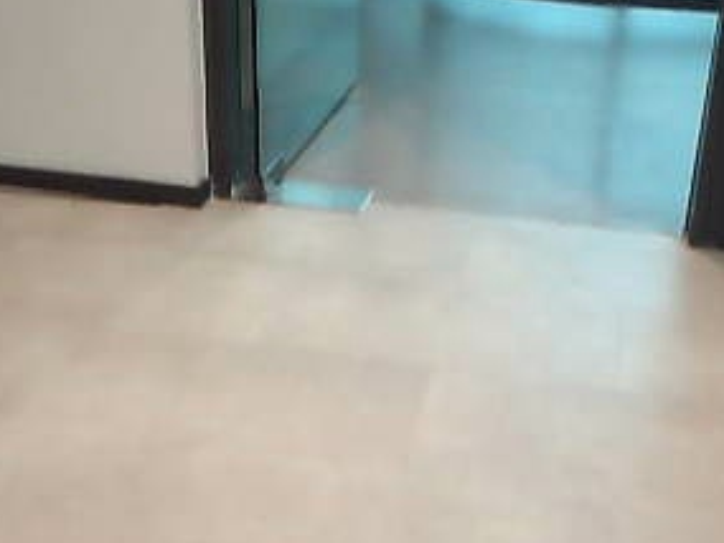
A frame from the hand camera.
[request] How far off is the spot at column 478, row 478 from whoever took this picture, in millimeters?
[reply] Around 1715 millimeters.
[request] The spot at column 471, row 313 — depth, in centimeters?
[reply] Around 219.7 centimeters.
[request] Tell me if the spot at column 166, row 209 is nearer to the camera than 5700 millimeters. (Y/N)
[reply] Y
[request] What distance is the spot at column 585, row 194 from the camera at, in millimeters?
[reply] It's 2763 millimeters away.
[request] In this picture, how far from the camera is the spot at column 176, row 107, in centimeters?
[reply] The spot at column 176, row 107 sits about 255.8 centimeters away.
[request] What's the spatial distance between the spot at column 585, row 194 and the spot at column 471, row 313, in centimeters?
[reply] Around 70.7 centimeters, point to point.
